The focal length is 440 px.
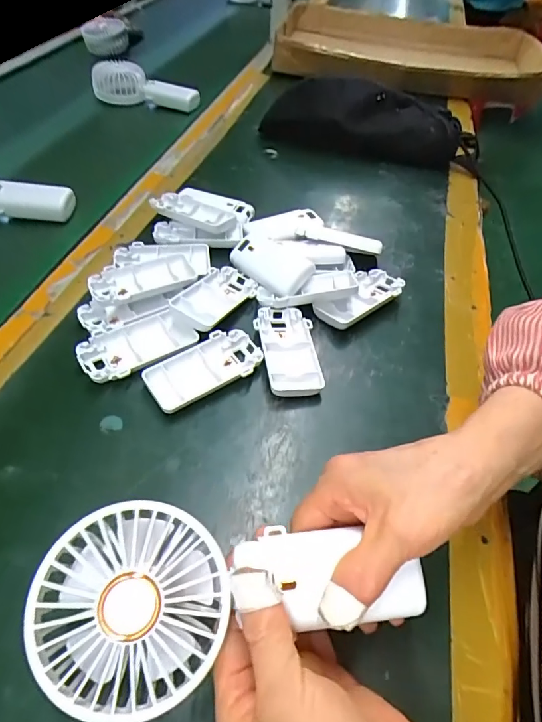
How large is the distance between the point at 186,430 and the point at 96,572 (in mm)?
147

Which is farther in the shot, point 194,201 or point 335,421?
point 194,201

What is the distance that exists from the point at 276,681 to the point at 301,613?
0.117ft

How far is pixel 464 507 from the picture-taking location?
20.1cm

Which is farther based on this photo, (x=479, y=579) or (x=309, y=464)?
(x=309, y=464)

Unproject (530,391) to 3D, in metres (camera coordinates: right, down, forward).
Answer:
(0.141, 0.017, 0.240)

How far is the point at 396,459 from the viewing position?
0.217m

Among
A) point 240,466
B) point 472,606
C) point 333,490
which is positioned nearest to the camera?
point 333,490

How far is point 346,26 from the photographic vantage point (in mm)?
1148

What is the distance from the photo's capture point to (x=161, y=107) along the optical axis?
788 mm

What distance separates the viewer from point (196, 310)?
0.391 meters

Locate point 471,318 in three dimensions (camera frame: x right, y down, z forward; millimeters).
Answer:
(197, -41, 434)

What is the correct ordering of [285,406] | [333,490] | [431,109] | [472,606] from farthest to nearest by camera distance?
1. [431,109]
2. [285,406]
3. [472,606]
4. [333,490]

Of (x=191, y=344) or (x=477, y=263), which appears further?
(x=477, y=263)

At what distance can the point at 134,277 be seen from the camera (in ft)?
1.376

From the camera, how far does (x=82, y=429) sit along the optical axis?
33.0 centimetres

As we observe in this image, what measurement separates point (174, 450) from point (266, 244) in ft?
0.786

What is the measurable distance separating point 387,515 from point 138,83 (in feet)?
2.815

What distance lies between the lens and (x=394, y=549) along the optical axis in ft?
0.637

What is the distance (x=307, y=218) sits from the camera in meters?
0.510

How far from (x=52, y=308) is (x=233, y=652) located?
1.074ft

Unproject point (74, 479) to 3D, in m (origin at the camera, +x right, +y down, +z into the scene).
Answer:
(-0.137, 0.082, 0.306)

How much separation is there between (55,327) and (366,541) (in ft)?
1.051
